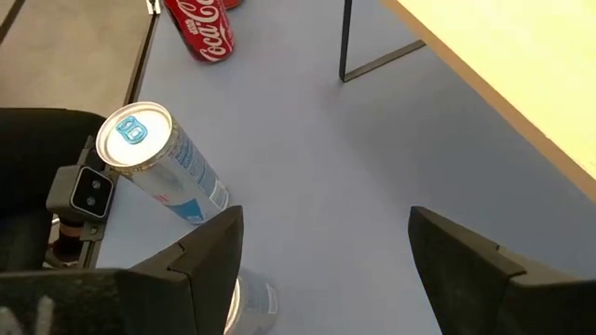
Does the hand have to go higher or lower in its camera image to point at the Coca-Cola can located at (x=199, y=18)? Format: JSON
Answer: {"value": "up"}
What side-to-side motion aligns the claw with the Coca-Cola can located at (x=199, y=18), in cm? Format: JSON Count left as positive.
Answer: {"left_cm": 12.8}
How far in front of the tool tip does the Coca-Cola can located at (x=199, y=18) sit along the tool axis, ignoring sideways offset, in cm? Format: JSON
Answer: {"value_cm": 29.2}
